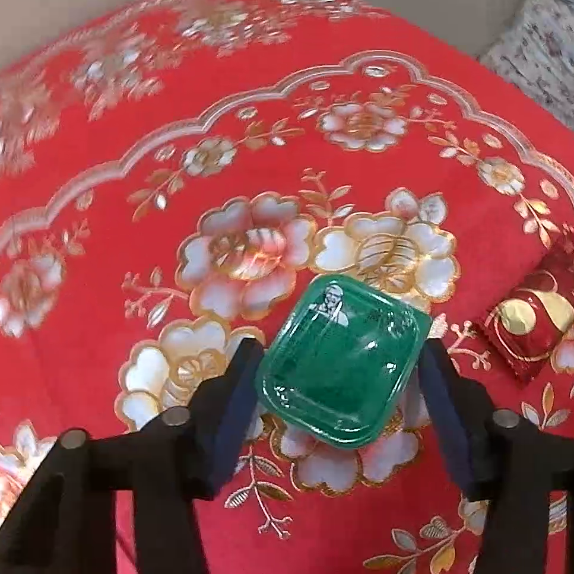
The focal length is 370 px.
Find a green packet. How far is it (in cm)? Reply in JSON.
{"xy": [335, 369], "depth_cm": 10.8}
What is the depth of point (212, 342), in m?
0.126
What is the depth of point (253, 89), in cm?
20.4
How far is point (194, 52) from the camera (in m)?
0.229
